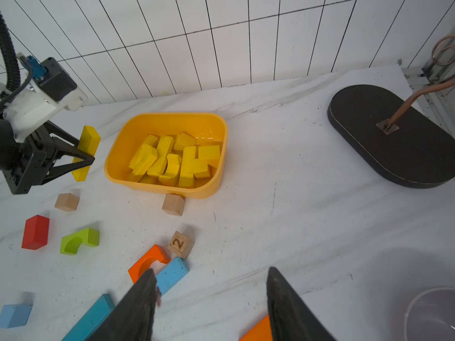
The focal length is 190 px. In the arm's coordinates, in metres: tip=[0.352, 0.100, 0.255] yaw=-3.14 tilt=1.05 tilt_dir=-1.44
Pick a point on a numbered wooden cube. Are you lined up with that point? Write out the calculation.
Numbered wooden cube: at (179, 243)
Where the gripper would land if lowered straight down: (242, 295)
Gap right in the picture ≈ -0.096 m
Gap up in the picture ≈ 0.067 m
Picture right, in the arm's axes = (cos(yaw), sin(yaw)) = (cos(-3.14), sin(-3.14)) = (-1.000, -0.002)
Picture up, in the arm's axes = (-sin(yaw), cos(yaw)) = (0.002, -1.000)
Move = gap right × picture right + gap up × picture up = -0.096 × (-1.000, -0.002) + 0.067 × (0.002, -1.000) = (0.096, -0.067) m
New position = tip + move = (0.352, 0.100) + (0.096, -0.067) = (0.448, 0.033) m
Length of the move = √(0.096² + (-0.067)²) = 0.117 m
Lined up (within 0.02 m)? 0.117 ≥ 0.02, so no
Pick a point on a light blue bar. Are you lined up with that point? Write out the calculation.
Light blue bar: at (171, 274)
Where the gripper would land if lowered straight down: (242, 295)
Gap right in the picture ≈ -0.112 m
Gap up in the picture ≈ 0.026 m
Picture right, in the arm's axes = (cos(yaw), sin(yaw)) = (cos(-3.14), sin(-3.14)) = (-1.000, -0.002)
Picture up, in the arm's axes = (-sin(yaw), cos(yaw)) = (0.002, -1.000)
Move = gap right × picture right + gap up × picture up = -0.112 × (-1.000, -0.002) + 0.026 × (0.002, -1.000) = (0.112, -0.026) m
New position = tip + move = (0.352, 0.100) + (0.112, -0.026) = (0.464, 0.074) m
Length of the move = √(0.112² + (-0.026)²) = 0.115 m
Lined up (within 0.02 m)? 0.115 ≥ 0.02, so no
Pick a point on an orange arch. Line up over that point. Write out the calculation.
Orange arch: at (148, 261)
Where the gripper would land if lowered straight down: (242, 295)
Gap right in the picture ≈ -0.155 m
Gap up in the picture ≈ 0.044 m
Picture right, in the arm's axes = (cos(yaw), sin(yaw)) = (cos(-3.14), sin(-3.14)) = (-1.000, -0.002)
Picture up, in the arm's axes = (-sin(yaw), cos(yaw)) = (0.002, -1.000)
Move = gap right × picture right + gap up × picture up = -0.155 × (-1.000, -0.002) + 0.044 × (0.002, -1.000) = (0.155, -0.044) m
New position = tip + move = (0.352, 0.100) + (0.155, -0.044) = (0.507, 0.056) m
Length of the move = √(0.155² + (-0.044)²) = 0.161 m
Lined up before the move (within 0.02 m)? 0.161 ≥ 0.02, so no
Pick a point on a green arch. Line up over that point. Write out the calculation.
Green arch: at (78, 240)
Where the gripper would land if lowered straight down: (242, 295)
Gap right in the picture ≈ -0.315 m
Gap up in the picture ≈ 0.084 m
Picture right, in the arm's axes = (cos(yaw), sin(yaw)) = (cos(-3.14), sin(-3.14)) = (-1.000, -0.002)
Picture up, in the arm's axes = (-sin(yaw), cos(yaw)) = (0.002, -1.000)
Move = gap right × picture right + gap up × picture up = -0.315 × (-1.000, -0.002) + 0.084 × (0.002, -1.000) = (0.315, -0.083) m
New position = tip + move = (0.352, 0.100) + (0.315, -0.083) = (0.667, 0.017) m
Length of the move = √(0.315² + (-0.083)²) = 0.326 m
Lined up before the move (within 0.02 m)? 0.326 ≥ 0.02, so no
